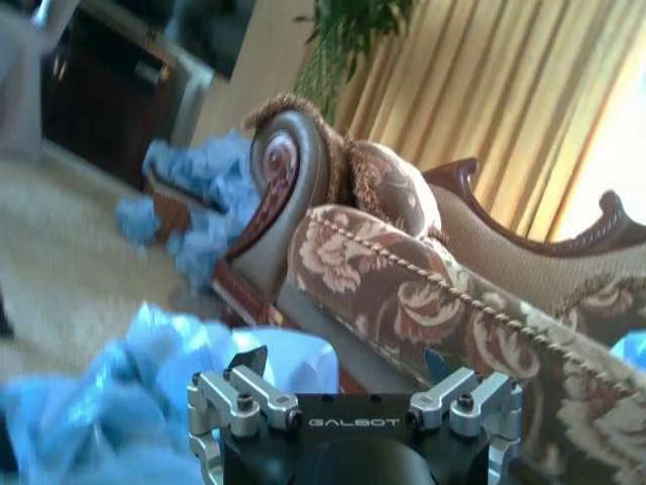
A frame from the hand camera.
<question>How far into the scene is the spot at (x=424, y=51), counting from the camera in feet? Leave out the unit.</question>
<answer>8.1</answer>
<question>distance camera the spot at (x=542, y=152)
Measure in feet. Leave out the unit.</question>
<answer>6.5</answer>
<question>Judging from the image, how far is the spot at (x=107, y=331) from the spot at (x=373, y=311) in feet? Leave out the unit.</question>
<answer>2.1</answer>
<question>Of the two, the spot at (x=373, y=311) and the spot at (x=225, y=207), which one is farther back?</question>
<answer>spot at (x=225, y=207)</answer>
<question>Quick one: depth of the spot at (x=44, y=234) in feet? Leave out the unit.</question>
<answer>3.3</answer>
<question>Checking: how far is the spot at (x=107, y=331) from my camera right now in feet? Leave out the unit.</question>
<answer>2.6</answer>
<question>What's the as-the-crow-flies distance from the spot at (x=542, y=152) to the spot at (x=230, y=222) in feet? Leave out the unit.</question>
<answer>6.1</answer>
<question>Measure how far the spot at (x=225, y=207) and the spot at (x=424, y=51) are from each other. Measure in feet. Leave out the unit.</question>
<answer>6.0</answer>
